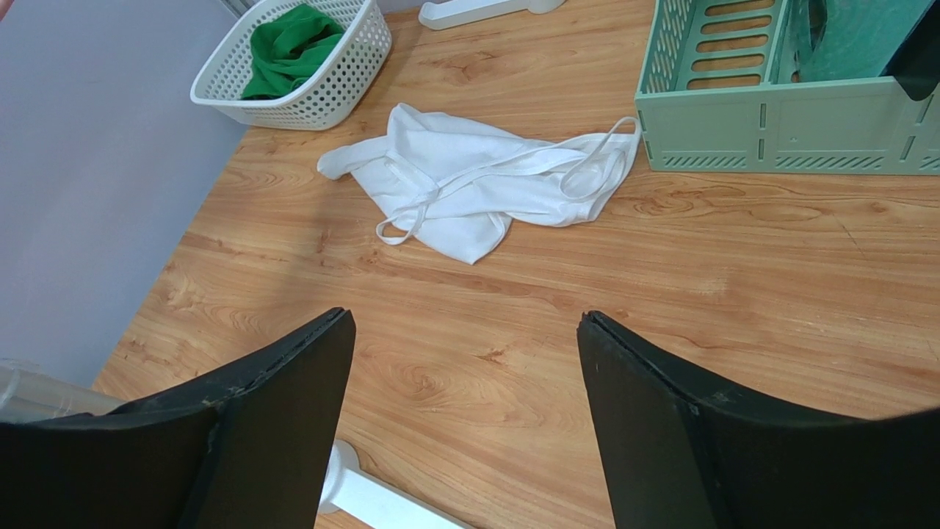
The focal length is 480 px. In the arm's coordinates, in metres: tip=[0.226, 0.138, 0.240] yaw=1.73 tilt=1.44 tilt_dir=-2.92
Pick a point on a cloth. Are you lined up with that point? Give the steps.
Cloth: at (455, 177)
Going straight down, the gripper lands at: (612, 443)
Error right in the picture ≈ -0.107 m
Error up in the picture ≈ 0.258 m
Picture right, in the arm's axes = (cos(yaw), sin(yaw)) = (cos(1.73), sin(1.73)) = (-0.159, 0.987)
Picture up, in the arm's axes = (-sin(yaw), cos(yaw)) = (-0.987, -0.159)
Move = error right × picture right + error up × picture up = -0.107 × (-0.159, 0.987) + 0.258 × (-0.987, -0.159) = (-0.238, -0.147) m
Target = tip + move = (0.226, 0.138) + (-0.238, -0.147) = (-0.012, -0.009) m
Length of the move = √((-0.238)² + (-0.147)²) = 0.280 m
Lined up (within 0.02 m)? 0.280 ≥ 0.02, so no
